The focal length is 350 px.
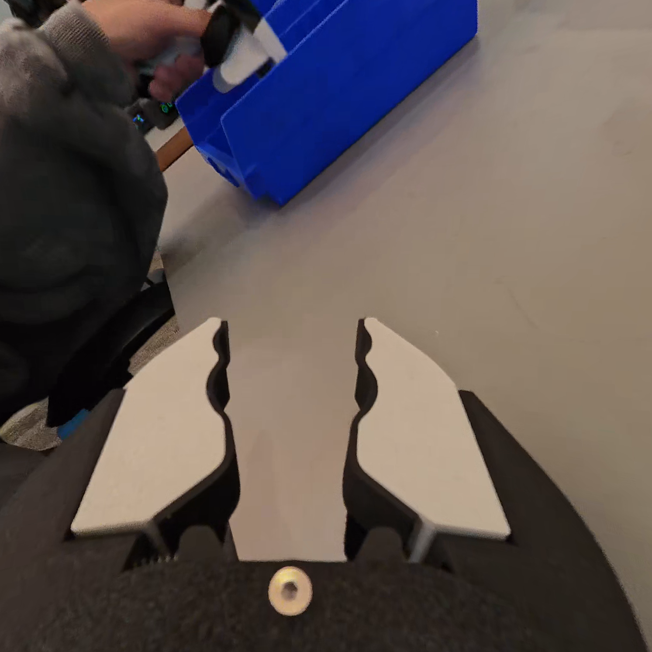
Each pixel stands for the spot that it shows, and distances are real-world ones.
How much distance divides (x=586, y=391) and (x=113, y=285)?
0.405m

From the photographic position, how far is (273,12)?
45.2cm

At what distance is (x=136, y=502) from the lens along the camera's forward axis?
0.059 metres

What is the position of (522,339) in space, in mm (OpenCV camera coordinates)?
(98, 8, 190)

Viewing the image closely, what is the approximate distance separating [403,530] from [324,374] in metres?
0.167

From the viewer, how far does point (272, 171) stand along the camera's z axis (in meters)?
0.351

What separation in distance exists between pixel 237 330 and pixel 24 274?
19.7 centimetres

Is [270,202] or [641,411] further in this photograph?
[270,202]

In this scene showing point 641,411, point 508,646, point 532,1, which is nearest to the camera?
point 508,646

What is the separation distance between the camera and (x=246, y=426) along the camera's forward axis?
23.3 cm

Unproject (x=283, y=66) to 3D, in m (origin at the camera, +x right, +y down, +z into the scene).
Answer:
(-0.039, -0.214, 0.305)

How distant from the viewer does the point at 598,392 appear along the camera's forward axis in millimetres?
162

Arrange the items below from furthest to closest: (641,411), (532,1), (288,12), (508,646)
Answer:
(288,12)
(532,1)
(641,411)
(508,646)

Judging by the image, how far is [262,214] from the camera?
0.393 metres

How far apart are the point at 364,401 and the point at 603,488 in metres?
0.108

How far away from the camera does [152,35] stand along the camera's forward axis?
12.11 inches

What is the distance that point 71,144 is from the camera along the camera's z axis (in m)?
0.275

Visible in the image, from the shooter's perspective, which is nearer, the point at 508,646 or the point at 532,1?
the point at 508,646

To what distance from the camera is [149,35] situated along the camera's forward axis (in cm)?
30.6

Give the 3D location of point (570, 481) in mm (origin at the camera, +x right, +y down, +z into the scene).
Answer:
(97, 63, 147)

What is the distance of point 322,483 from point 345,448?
23 mm

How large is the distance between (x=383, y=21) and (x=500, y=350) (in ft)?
1.035
